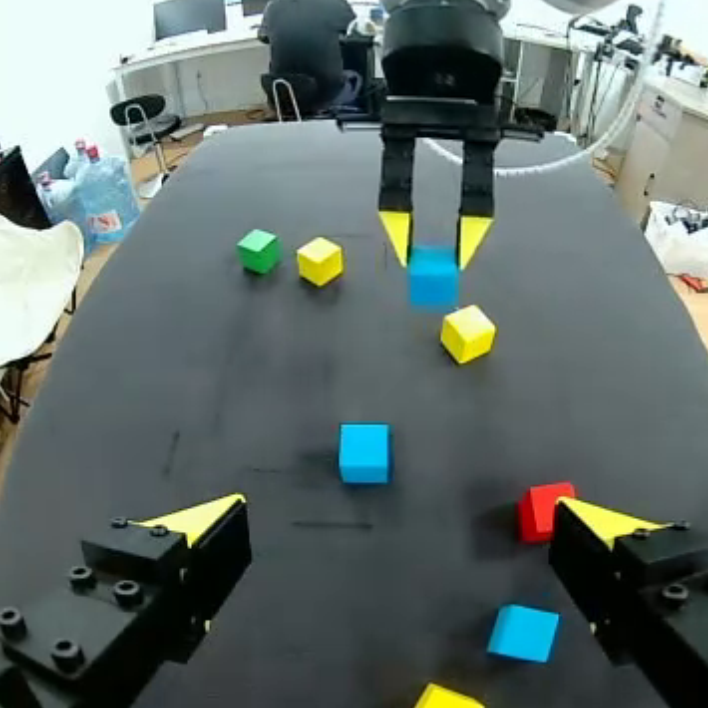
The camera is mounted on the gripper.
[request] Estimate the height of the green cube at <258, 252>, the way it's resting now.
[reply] ~3.0 cm
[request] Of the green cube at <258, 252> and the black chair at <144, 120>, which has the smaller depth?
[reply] the green cube
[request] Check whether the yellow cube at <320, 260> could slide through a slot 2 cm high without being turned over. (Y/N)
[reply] N
